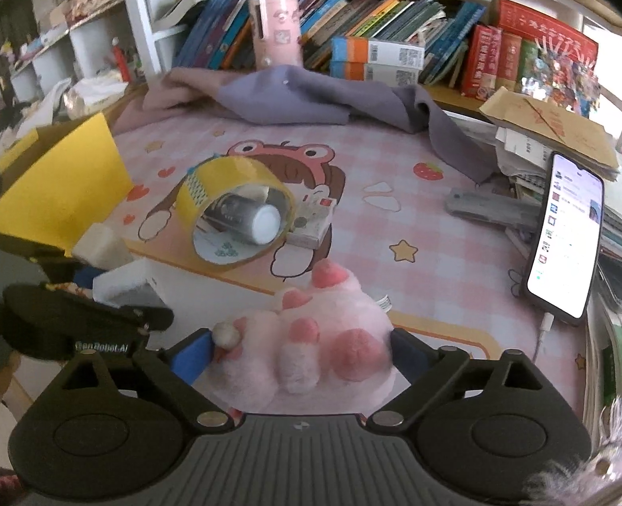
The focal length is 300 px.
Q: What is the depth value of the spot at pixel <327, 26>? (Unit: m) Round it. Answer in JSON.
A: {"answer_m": 0.43}
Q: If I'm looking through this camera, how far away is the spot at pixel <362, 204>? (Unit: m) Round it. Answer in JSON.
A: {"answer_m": 0.29}
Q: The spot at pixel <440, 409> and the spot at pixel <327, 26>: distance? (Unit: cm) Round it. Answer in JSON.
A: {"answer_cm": 58}
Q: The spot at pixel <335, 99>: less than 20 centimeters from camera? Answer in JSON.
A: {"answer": false}
